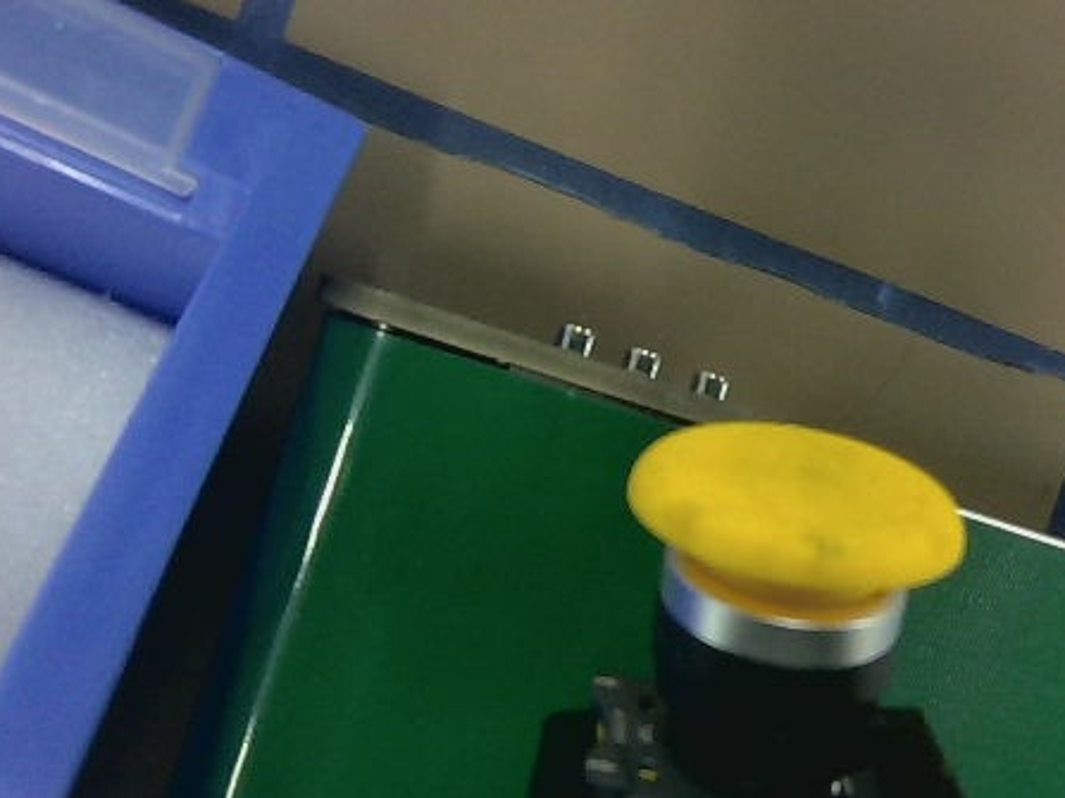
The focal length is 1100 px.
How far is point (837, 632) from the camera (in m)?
0.14
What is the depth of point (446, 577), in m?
0.20
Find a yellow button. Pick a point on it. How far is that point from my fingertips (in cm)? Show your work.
Where the fingertips would meet: at (730, 781), depth: about 16.0 cm
Yellow button: at (806, 522), depth: about 14.0 cm
Ahead = object depth - fingertip depth = 14.0 - 16.0 = -2.0 cm
Right of the fingertips: about 0.8 cm
Down from the fingertips: about -4.0 cm
Total distance = sqrt(ahead^2 + right^2 + down^2) = sqrt((-2.0)^2 + 0.8^2 + (-4.0)^2) = 4.5 cm
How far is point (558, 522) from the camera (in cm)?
20.0
